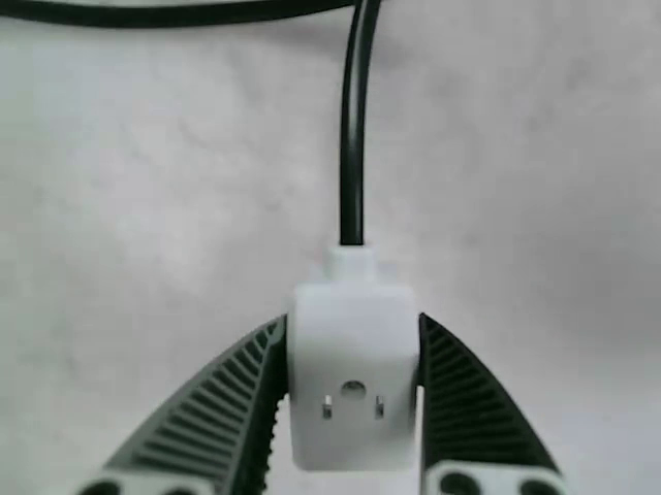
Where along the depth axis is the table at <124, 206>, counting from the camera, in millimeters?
Estimated at 127 mm.
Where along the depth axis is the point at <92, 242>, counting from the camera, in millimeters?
Estimated at 132 mm.
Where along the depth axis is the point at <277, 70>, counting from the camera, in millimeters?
Estimated at 112 mm.
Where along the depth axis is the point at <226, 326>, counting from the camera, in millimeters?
Estimated at 144 mm.
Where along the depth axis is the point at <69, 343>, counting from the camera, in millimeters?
Estimated at 148 mm.
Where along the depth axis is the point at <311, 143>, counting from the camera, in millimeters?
Estimated at 120 mm.
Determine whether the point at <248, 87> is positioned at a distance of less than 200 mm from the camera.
Yes
